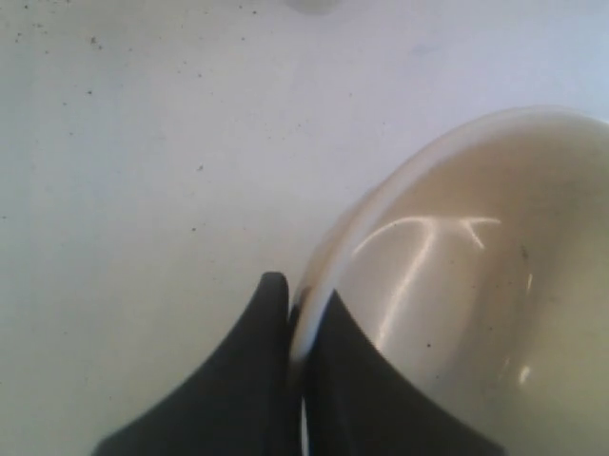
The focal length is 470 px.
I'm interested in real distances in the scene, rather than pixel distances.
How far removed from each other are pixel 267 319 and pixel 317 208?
0.09 m

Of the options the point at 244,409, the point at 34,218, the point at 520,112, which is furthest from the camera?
the point at 520,112

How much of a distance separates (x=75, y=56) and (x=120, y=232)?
58 mm

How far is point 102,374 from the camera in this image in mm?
156

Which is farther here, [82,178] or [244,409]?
[82,178]

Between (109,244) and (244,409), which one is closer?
(244,409)

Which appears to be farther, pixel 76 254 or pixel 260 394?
pixel 76 254

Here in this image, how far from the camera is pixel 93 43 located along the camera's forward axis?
153mm

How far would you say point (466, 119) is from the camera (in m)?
0.20

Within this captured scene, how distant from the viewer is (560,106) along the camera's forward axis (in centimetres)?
20.6

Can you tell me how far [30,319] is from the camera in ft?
0.49

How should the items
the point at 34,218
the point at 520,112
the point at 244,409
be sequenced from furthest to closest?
the point at 520,112
the point at 34,218
the point at 244,409

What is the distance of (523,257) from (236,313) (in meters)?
0.10

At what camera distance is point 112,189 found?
0.510ft

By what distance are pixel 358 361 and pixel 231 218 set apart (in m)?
0.10

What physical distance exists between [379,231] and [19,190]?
0.12 meters

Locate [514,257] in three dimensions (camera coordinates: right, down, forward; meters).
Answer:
(0.076, 0.018, 0.169)

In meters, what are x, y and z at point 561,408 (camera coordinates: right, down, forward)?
(0.087, 0.068, 0.160)

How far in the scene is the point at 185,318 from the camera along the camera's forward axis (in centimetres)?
16.3

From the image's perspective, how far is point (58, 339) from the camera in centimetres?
15.1

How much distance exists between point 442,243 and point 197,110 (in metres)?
0.10

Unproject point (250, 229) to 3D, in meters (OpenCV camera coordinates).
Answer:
(-0.019, 0.008, 0.170)

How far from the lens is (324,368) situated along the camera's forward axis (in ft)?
0.27
